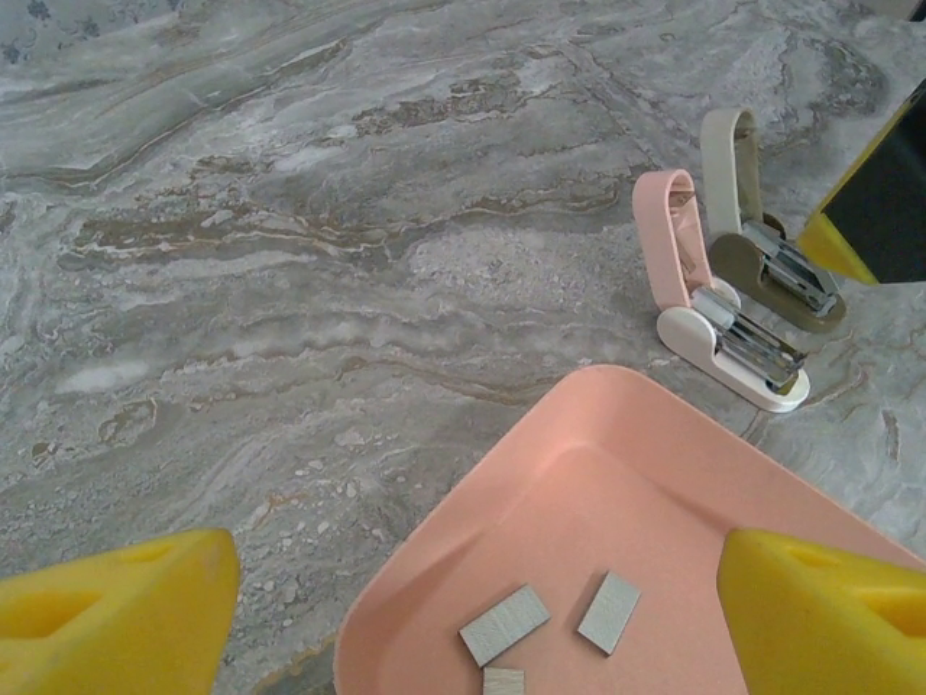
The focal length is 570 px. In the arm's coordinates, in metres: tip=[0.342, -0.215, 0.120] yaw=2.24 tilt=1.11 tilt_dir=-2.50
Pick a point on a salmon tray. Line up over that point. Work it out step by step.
Salmon tray: pixel (478, 507)
Going straight down, the gripper lands at: (463, 665)
Error right in the image ≈ 0.004 m
Error up in the image ≈ 0.044 m
Image right, in the arm's axes = (cos(yaw), sin(yaw)) = (cos(2.24), sin(2.24)) = (-0.620, 0.784)
Image up, in the arm's axes = (-sin(yaw), cos(yaw)) = (-0.784, -0.620)
Move = error right * image right + error up * image up = 0.004 * (-0.620, 0.784) + 0.044 * (-0.784, -0.620) = (-0.037, -0.024) m
Goal = tip + move = (0.342, -0.215) + (-0.037, -0.024) = (0.305, -0.239) m
Length of the move = sqrt((-0.037)^2 + (-0.024)^2) = 0.044 m
Already lined up (within 0.02 m)? 0.044 >= 0.02, so no
